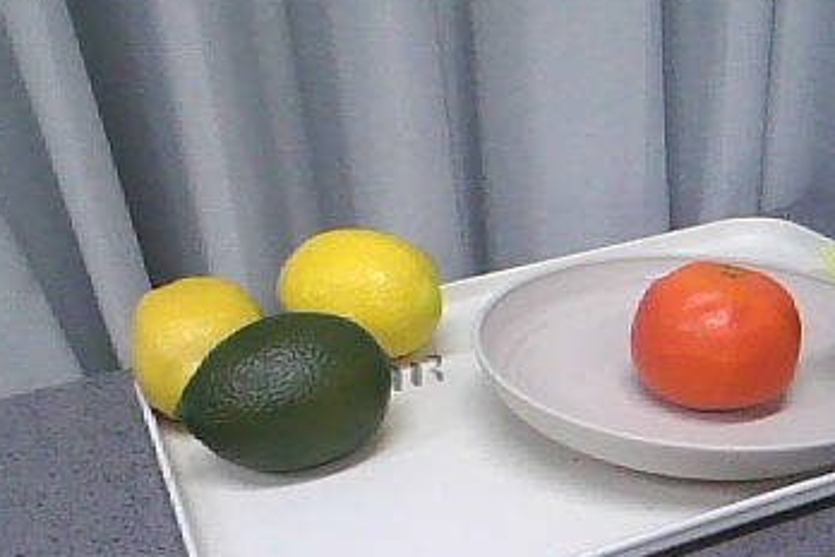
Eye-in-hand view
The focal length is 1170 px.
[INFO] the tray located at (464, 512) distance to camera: 46 centimeters
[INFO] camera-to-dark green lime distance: 46 centimeters
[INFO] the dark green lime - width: 8 centimeters
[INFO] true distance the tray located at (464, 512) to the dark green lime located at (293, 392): 8 centimeters
